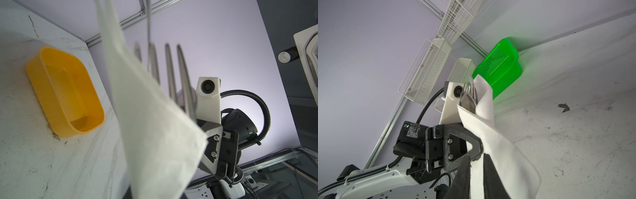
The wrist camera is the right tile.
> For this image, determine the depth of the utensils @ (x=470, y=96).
150 mm.
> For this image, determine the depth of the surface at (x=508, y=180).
107 mm.
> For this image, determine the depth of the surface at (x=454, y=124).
179 mm.
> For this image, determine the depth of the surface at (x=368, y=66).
538 mm.
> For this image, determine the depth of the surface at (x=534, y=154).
347 mm.
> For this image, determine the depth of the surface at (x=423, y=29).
636 mm.
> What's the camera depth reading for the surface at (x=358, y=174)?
288 mm.
